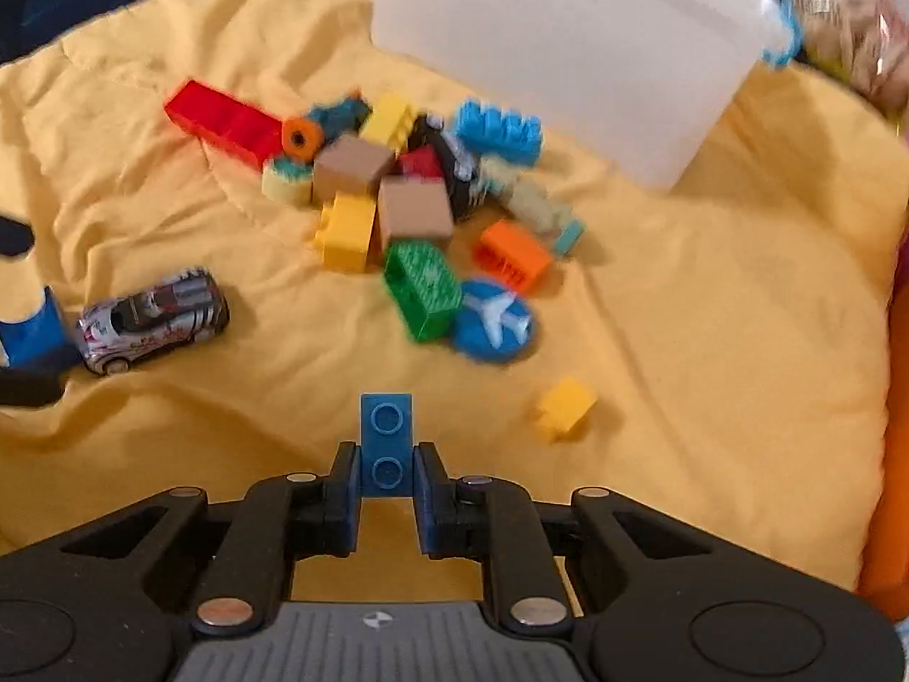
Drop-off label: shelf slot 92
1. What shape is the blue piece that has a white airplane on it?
Round, like a disc
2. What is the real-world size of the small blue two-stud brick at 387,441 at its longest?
26 mm.
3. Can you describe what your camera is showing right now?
A black gripper holds a small blue brick above a wrinkled yellow cloth scattered with colorful toy blocks and a toy car, with a whitish bin behind them.
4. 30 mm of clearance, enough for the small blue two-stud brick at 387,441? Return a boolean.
True
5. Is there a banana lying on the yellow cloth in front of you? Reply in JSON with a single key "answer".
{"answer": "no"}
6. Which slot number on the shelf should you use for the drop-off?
Slot 92
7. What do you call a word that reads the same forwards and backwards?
It is called a palindrome.
